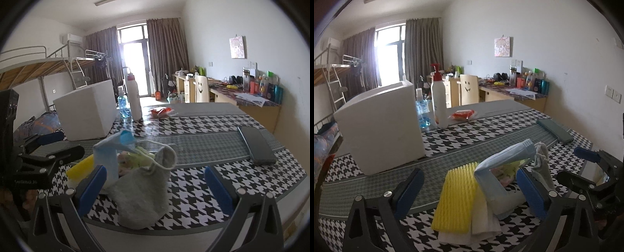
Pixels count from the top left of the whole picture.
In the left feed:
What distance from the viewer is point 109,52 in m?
2.995

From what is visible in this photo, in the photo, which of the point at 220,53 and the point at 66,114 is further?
the point at 220,53

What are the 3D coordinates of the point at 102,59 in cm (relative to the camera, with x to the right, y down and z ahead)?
(-131.6, -183.2, 238.1)

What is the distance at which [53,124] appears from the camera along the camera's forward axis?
101.8 cm

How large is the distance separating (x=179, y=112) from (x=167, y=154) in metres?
0.326

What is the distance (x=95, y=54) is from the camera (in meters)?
2.188

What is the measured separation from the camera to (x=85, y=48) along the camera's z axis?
9.244 ft

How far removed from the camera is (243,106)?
21.15 inches

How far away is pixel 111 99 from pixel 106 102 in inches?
2.18

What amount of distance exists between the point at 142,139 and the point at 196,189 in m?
0.195

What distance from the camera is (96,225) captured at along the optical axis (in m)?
0.121

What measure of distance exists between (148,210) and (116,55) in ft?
13.296

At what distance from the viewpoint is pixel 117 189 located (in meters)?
0.130

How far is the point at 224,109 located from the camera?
1.501ft

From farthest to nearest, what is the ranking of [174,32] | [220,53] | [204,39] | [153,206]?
1. [174,32]
2. [204,39]
3. [220,53]
4. [153,206]

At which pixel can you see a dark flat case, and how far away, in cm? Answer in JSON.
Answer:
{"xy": [256, 145], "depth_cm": 21.1}

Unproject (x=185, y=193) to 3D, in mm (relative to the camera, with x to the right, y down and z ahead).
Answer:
(48, 98, 168)

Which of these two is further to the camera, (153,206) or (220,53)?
(220,53)

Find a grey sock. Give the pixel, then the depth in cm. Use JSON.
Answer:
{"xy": [141, 195], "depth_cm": 13.7}
